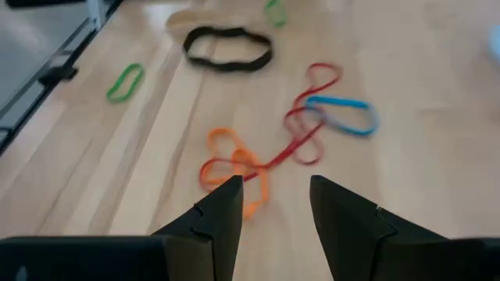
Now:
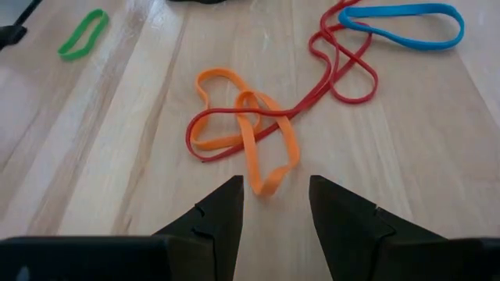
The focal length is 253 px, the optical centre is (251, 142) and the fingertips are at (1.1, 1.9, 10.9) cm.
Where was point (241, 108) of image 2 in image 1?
[235, 159]
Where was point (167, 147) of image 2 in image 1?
[185, 181]
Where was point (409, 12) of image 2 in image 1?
[349, 105]
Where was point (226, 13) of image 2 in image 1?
[233, 83]
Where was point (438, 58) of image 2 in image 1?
[362, 140]
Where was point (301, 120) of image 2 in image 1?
[272, 172]
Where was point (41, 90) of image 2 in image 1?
[92, 125]
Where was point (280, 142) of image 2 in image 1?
[257, 185]
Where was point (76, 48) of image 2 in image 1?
[120, 93]
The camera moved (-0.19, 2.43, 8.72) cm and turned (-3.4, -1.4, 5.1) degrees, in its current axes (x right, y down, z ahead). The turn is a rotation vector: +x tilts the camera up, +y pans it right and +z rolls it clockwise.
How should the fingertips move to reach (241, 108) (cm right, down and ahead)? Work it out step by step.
Same point in image 1: (235, 159)
Lens distortion: small
With the camera's turn undone = (235, 159) rotated by (3.4, 1.4, -5.1) degrees = (242, 145)
Shift in y = 145 - 108 = 37 px
Pixels from centre = 145 - 142 = 3 px
Depth = (focal length * move down - pixels from centre * move ahead) / shift = (253 * 2.43 - 3 * 8.72) / 37 = (614.79 - 26.16) / 37 = 588.63 / 37 = 15.9 cm
Right of the camera = (x - centre x) * depth / focal length = (241 - 251) * 15.9 / 253 = -0.6 cm
Down from the camera = (y - centre y) * depth / focal length = (108 - 142) * 15.9 / 253 = -2.1 cm
Offset = (right, down, depth) - fingertips = (-0.6, -2.1, 15.9) - (1.1, 1.9, 10.9) = (-1.7, -4.0, 5.0) cm
Would the fingertips close on that exact spot? no
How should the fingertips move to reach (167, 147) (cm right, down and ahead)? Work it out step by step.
Same point in image 1: (185, 181)
Lens distortion: small
With the camera's turn undone = (185, 181) rotated by (3.4, 1.4, -5.1) degrees = (195, 171)
Shift in x = 195 - 167 = 28 px
Pixels from centre = 195 - 251 = -56 px
Depth = (focal length * move right - pixels from centre * move ahead) / shift = (253 * (-0.19) - (-56) * 8.72) / 28 = (-48.07 - (-488.32)) / 28 = 440.25 / 28 = 15.7 cm
Right of the camera = (x - centre x) * depth / focal length = (167 - 251) * 15.7 / 253 = -5.2 cm
Down from the camera = (y - centre y) * depth / focal length = (147 - 142) * 15.7 / 253 = 0.3 cm
Offset = (right, down, depth) - fingertips = (-5.2, 0.3, 15.7) - (1.1, 1.9, 10.9) = (-6.3, -1.6, 4.8) cm
Would the fingertips close on that exact spot? no
